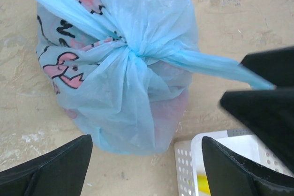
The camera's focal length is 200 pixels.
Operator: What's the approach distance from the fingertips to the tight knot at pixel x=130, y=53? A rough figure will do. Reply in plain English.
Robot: Measured along the approach axis, the fingertips are short of the tight knot at pixel x=130, y=53 by 11 cm.
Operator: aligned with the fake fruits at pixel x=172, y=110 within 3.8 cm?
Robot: No.
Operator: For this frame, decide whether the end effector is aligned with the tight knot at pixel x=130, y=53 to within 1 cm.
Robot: No.
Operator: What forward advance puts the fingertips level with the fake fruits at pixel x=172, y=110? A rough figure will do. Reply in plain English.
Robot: The along-axis distance from the fingertips to the fake fruits at pixel x=172, y=110 works out to 11 cm.
